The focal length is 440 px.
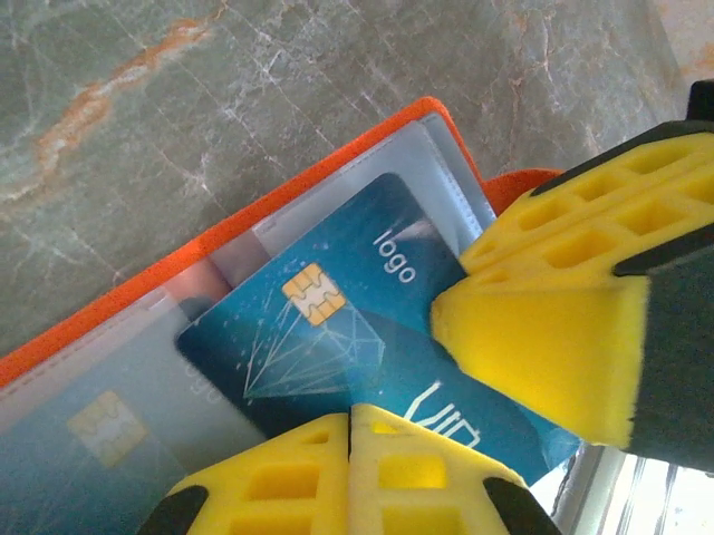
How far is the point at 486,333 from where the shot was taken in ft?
0.28

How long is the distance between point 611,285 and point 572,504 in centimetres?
14.6

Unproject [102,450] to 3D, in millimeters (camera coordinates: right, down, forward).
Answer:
(-44, 32, 76)

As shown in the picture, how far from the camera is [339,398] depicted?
0.299 ft

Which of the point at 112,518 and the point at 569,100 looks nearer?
the point at 112,518

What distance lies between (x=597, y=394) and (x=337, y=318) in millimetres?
48

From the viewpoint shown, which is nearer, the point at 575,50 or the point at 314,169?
the point at 314,169

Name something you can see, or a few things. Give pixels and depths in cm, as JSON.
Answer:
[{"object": "blue credit card", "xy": [357, 333], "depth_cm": 8.9}]

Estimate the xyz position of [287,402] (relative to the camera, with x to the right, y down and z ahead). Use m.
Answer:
(-0.013, 0.027, 0.089)

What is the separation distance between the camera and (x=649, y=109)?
354 mm

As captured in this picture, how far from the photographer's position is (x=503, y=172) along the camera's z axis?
0.19 meters

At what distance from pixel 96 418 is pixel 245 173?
0.06 meters

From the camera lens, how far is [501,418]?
9.9cm

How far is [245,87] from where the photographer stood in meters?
0.11

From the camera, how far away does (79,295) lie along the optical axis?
8.1cm

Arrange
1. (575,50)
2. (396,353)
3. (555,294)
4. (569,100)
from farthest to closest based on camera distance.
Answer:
(575,50) > (569,100) > (396,353) > (555,294)

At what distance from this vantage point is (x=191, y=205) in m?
0.10

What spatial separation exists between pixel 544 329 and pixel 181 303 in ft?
0.23
